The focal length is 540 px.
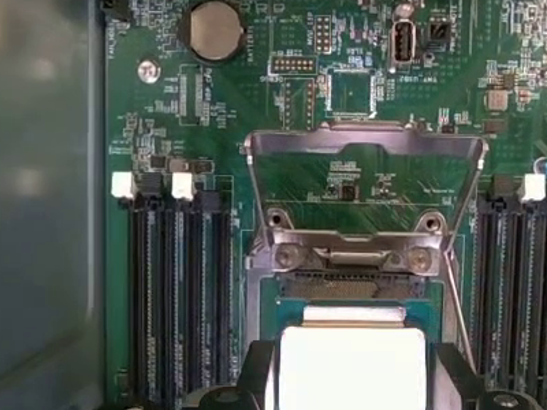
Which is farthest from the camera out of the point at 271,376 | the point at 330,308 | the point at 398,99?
the point at 398,99

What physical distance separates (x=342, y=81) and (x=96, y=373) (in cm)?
13.9

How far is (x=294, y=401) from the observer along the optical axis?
142 mm

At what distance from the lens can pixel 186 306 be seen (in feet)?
0.64

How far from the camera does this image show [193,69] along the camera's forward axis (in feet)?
0.63

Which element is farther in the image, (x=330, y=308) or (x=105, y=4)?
(x=105, y=4)

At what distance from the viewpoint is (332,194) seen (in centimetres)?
19.1

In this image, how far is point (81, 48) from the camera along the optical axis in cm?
18.5

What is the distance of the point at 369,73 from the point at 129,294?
0.12 metres

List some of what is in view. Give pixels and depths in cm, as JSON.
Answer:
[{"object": "cpu cover", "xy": [365, 140], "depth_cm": 13.2}]

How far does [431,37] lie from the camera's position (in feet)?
0.57

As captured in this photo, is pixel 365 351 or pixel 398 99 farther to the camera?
pixel 398 99

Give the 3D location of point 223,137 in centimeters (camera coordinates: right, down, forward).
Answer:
(-1.8, -2.4, 19.4)

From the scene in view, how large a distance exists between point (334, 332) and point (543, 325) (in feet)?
0.29

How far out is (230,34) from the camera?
18.6cm

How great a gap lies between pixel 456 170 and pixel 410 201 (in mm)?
19

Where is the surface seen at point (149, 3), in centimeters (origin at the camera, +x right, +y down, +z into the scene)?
(-4.4, -7.2, 19.3)

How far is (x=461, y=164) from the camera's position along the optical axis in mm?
185
